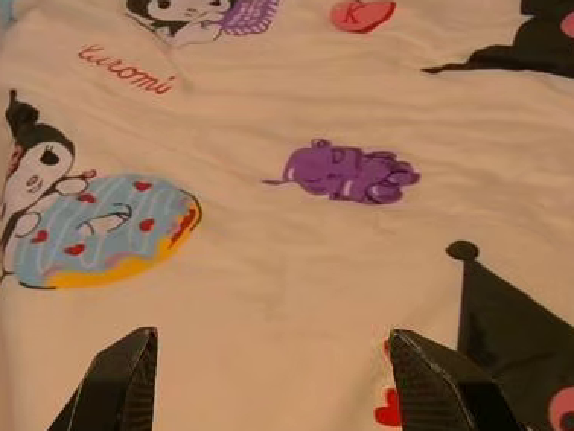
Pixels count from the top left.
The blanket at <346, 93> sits 24 in from the camera.
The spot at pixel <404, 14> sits 28 in from the camera.
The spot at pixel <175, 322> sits 15 in from the camera.
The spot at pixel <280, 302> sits 15 in from the camera.
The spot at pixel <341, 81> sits 24 in from the camera.
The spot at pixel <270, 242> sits 17 in from the camera.
